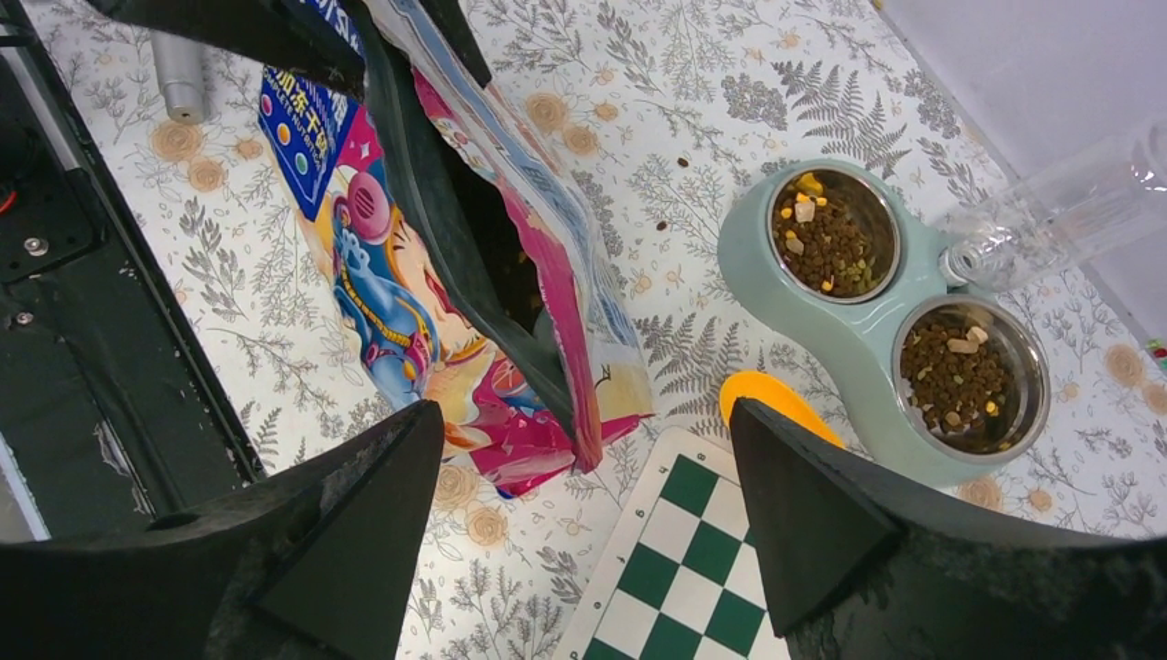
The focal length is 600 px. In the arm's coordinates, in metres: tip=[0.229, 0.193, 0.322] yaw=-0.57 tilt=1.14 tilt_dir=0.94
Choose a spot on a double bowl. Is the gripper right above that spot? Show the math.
Double bowl: pixel (745, 275)
Going straight down, the gripper lands at: (540, 469)
Offset right in the image ~ 0.166 m
Offset up in the image ~ 0.155 m
Image right, in the arm's axes = (cos(yaw), sin(yaw)) = (cos(-0.57), sin(-0.57)) = (0.842, -0.540)
Image up, in the arm's axes = (-sin(yaw), cos(yaw)) = (0.540, 0.842)
Move = offset right * image right + offset up * image up = 0.166 * (0.842, -0.540) + 0.155 * (0.540, 0.842) = (0.223, 0.041) m
Goal = tip + move = (0.229, 0.193) + (0.223, 0.041) = (0.452, 0.234) m
Distance to move = sqrt(0.223**2 + 0.041**2) = 0.227 m
Lined up (within 0.02 m)? 0.227 >= 0.02, so no
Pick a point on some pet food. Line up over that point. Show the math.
Pet food: pixel (833, 234)
Going straight down, the gripper lands at: (540, 469)
Offset right in the image ~ 0.243 m
Offset up in the image ~ 0.192 m
Image right, in the arm's axes = (cos(yaw), sin(yaw)) = (cos(-0.57), sin(-0.57)) = (0.842, -0.540)
Image up, in the arm's axes = (-sin(yaw), cos(yaw)) = (0.540, 0.842)
Move = offset right * image right + offset up * image up = 0.243 * (0.842, -0.540) + 0.192 * (0.540, 0.842) = (0.308, 0.030) m
Goal = tip + move = (0.229, 0.193) + (0.308, 0.030) = (0.537, 0.223) m
Distance to move = sqrt(0.308**2 + 0.030**2) = 0.309 m
Lined up before moving (within 0.02 m)? 0.309 >= 0.02, so no
